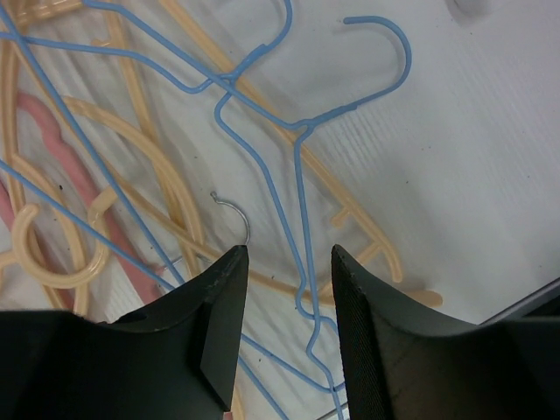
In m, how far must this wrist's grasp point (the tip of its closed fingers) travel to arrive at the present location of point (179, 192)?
0.113

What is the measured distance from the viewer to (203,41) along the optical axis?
0.737ft

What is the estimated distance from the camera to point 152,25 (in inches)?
9.47

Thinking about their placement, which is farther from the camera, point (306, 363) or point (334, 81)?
point (306, 363)

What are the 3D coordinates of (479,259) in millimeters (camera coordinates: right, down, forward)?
(149, 37, 260)

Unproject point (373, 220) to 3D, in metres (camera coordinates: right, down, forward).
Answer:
(0.064, 0.007, 0.245)

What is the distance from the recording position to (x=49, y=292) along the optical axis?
24.6 cm

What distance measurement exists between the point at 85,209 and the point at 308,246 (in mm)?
169

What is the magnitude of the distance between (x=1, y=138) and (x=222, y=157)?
156 mm

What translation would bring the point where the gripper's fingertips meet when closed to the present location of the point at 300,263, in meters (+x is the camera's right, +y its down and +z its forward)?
(0.011, 0.021, 0.110)

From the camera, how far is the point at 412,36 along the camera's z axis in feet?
0.798

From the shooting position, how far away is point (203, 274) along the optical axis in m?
0.110

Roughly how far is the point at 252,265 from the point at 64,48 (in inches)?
7.96

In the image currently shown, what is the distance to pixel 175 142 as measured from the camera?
0.250 meters

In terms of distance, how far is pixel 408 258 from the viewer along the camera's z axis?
26.0 cm

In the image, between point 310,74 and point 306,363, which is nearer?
point 310,74

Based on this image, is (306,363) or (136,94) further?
(306,363)

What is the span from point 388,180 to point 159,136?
17.2 cm

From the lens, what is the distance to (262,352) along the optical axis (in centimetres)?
26.5

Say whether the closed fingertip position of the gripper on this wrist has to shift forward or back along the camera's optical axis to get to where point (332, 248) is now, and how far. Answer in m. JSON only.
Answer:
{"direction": "forward", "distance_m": 0.094}

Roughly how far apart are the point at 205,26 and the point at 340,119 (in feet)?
0.386

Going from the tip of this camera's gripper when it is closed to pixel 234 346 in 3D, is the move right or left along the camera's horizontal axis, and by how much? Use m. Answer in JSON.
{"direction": "left", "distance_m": 0.019}

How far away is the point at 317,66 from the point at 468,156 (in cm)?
13.0

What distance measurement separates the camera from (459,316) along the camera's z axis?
0.870 ft

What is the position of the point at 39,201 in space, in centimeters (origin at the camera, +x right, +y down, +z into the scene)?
(-18.2, -0.7, 25.1)
